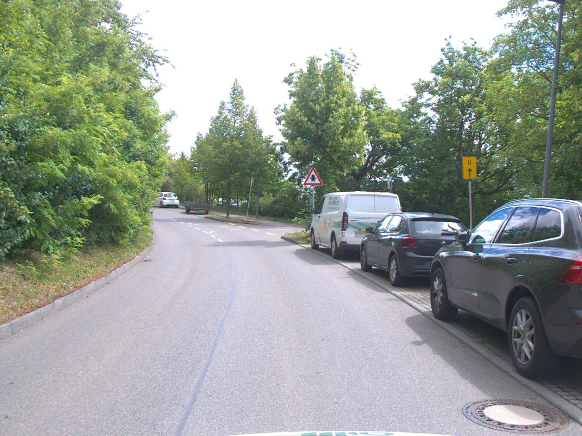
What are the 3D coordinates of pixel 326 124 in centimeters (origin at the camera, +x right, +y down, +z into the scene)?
(154, -389, 2551)

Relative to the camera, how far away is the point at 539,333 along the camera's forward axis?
209 inches

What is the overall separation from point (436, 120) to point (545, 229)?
42.4 meters

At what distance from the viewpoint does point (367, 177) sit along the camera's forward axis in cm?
4584

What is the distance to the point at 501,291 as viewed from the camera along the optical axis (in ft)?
20.6

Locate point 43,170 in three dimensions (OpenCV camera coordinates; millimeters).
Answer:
(-4234, -773, 10278)

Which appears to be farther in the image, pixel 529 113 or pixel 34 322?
pixel 529 113

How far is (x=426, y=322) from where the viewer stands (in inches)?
324

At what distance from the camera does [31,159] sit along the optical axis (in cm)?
953

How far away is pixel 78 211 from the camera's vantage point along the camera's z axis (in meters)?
10.7

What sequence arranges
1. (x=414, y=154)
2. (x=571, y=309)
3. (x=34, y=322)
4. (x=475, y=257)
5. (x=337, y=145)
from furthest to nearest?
(x=414, y=154) > (x=337, y=145) > (x=34, y=322) > (x=475, y=257) > (x=571, y=309)

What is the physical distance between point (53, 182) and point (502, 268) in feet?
24.8

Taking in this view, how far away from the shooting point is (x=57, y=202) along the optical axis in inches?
448

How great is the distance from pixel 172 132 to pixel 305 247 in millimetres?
6996

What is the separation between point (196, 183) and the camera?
63.9 metres

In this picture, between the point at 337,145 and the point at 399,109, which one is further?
the point at 399,109

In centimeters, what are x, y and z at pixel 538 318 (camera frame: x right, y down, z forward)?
(230, 89, 536)

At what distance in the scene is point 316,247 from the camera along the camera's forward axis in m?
20.7

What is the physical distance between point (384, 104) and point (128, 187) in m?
36.2

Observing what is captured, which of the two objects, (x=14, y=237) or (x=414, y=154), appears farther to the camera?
(x=414, y=154)

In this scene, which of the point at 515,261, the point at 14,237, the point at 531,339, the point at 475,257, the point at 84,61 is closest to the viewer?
the point at 531,339

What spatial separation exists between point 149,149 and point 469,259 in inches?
505

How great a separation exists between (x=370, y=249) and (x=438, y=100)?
3231 centimetres
